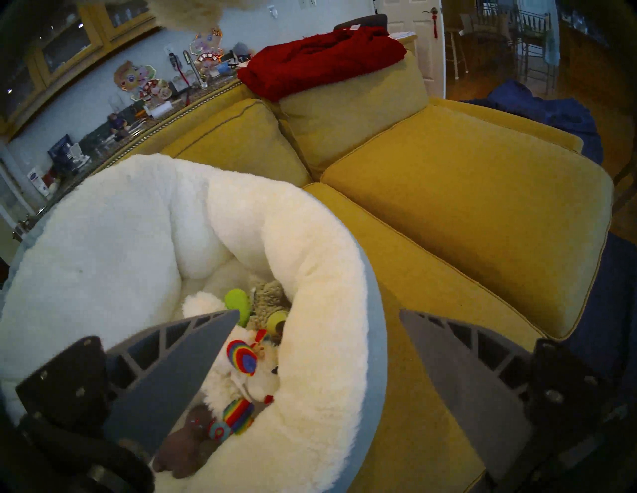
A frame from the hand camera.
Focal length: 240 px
For this image, determine the depth of the rainbow-trimmed lamb @ (248, 375). Round it. Approx. 20 centimetres.
For this image, determine the depth of the dark purple-brown toy @ (185, 444). Round it. Approx. 21 centimetres.
For this image, determine the depth of the point at (464, 51). Round it. Approx. 246 centimetres.
